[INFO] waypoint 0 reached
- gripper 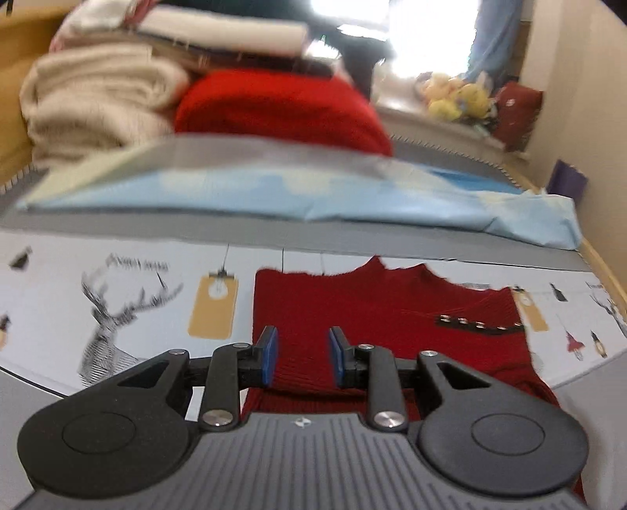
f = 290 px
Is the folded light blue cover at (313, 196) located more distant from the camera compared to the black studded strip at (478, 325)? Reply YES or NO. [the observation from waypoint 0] YES
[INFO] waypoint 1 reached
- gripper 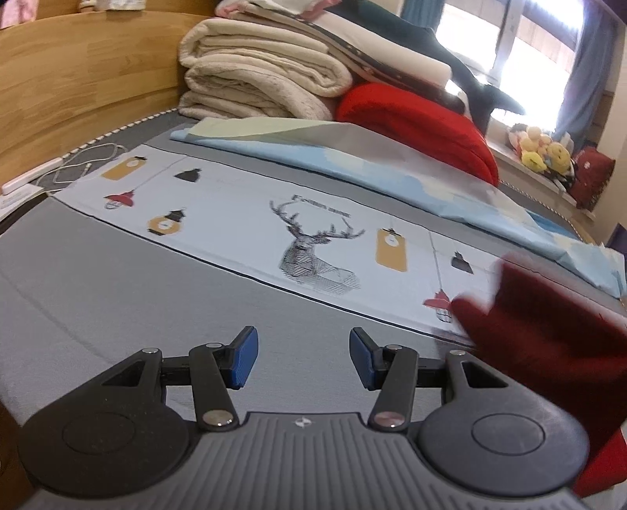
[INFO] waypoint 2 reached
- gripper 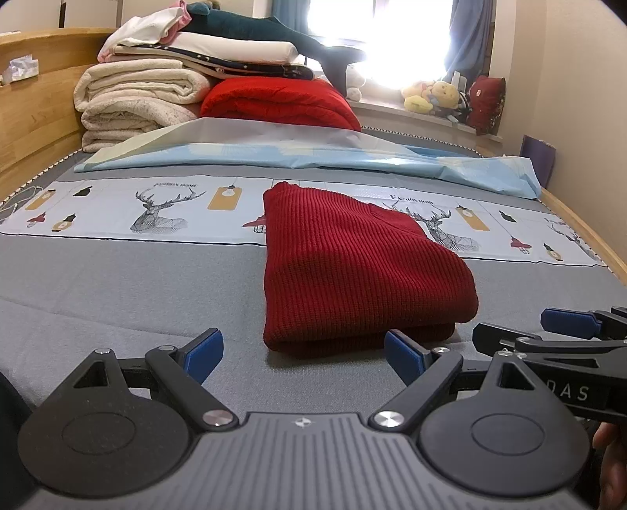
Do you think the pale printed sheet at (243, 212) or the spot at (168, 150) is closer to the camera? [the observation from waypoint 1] pale printed sheet at (243, 212)
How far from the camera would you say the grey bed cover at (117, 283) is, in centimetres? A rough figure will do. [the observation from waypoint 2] 39
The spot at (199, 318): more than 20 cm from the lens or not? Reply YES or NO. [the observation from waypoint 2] YES
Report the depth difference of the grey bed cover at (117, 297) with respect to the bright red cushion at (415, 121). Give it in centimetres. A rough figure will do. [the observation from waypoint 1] -41
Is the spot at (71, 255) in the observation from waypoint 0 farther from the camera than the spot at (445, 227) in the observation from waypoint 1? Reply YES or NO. NO
